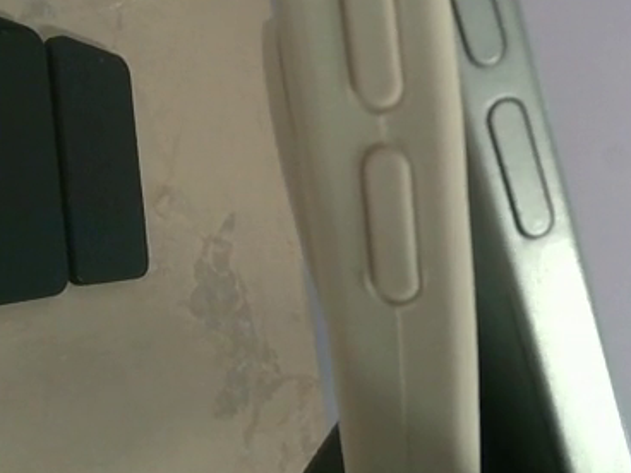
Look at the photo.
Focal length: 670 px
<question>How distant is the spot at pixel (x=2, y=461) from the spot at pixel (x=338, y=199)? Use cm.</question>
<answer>approx 34.6 cm</answer>
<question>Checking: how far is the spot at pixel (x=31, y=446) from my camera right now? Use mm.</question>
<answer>The camera is 358 mm from the spot at pixel (x=31, y=446).</answer>
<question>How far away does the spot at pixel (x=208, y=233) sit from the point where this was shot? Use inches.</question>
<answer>Around 21.8 in.</answer>
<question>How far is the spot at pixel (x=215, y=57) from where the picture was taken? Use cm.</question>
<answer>Around 60.6 cm.</answer>
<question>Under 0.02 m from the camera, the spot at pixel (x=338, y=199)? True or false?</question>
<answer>False</answer>
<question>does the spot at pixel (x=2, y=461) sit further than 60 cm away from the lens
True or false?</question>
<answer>False</answer>
